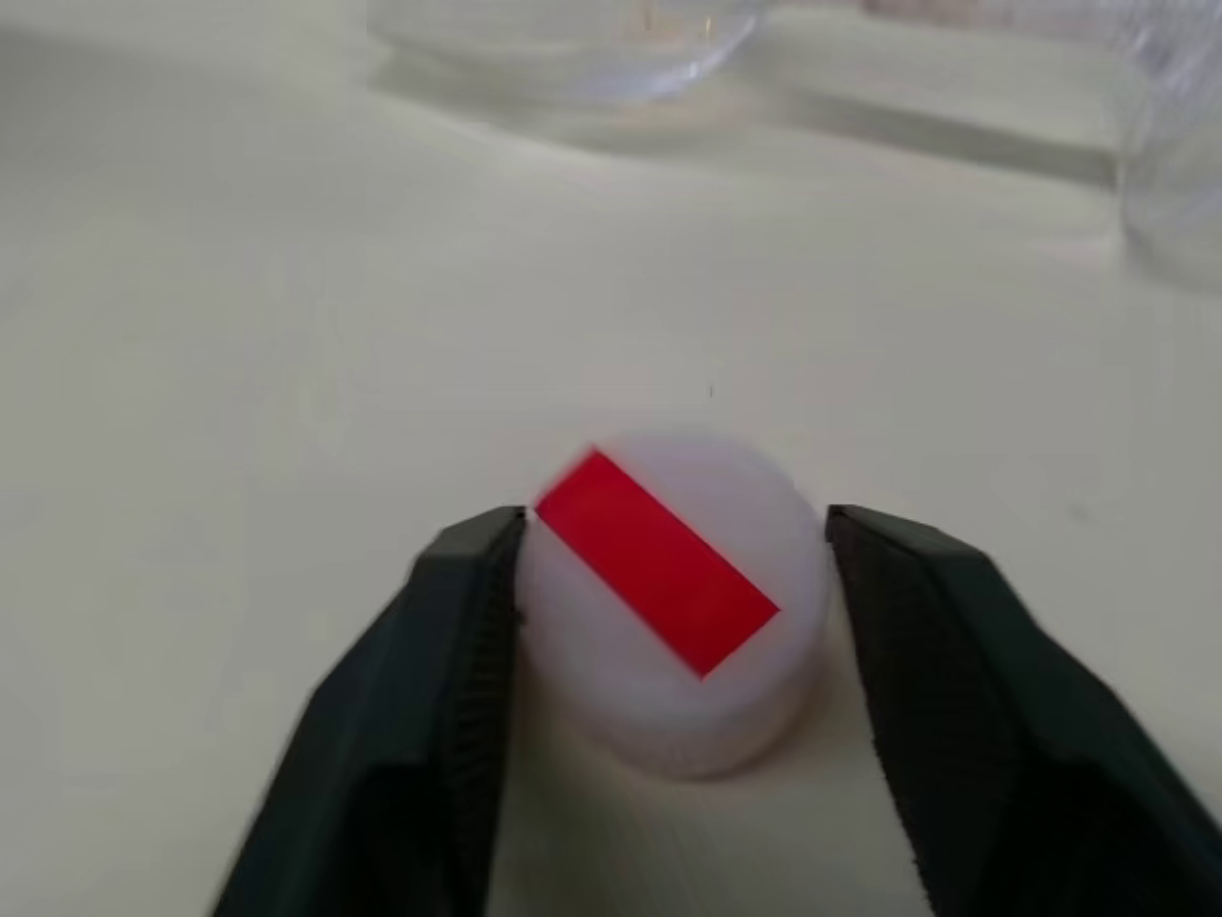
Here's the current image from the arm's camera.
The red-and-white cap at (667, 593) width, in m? Looks like 0.035 m.
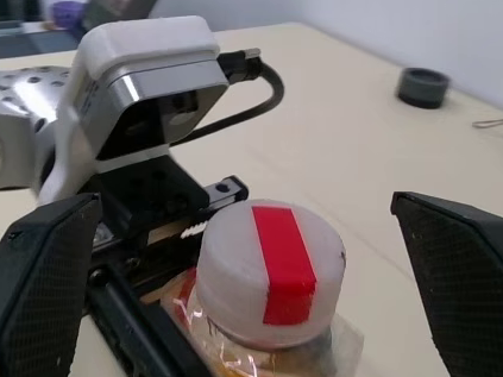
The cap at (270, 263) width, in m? Looks like 0.036 m.
